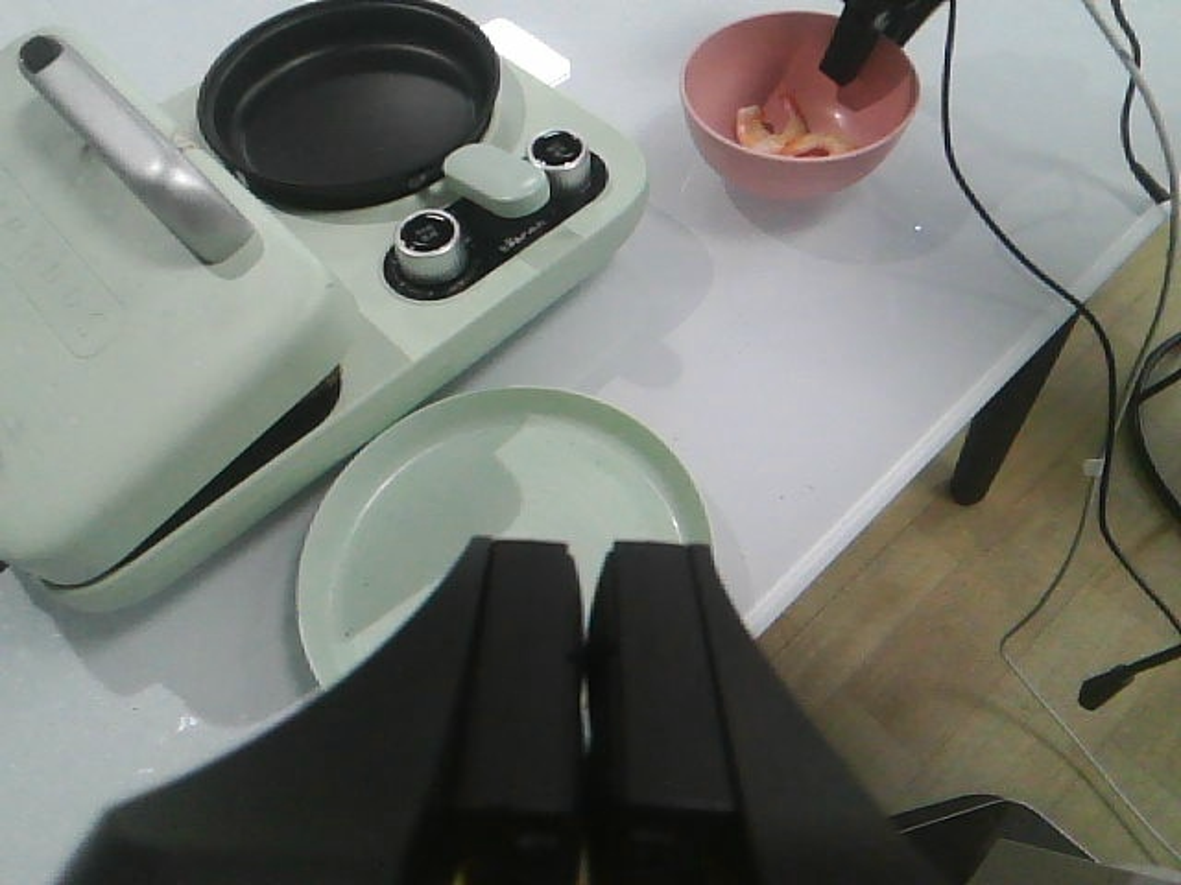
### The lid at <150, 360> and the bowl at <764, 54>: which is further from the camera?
The bowl.

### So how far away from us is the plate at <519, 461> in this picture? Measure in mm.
443 millimetres.

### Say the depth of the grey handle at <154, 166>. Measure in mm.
345 millimetres.

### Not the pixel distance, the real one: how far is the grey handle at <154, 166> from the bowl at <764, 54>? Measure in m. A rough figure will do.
0.37 metres.

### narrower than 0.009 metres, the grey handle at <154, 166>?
No.

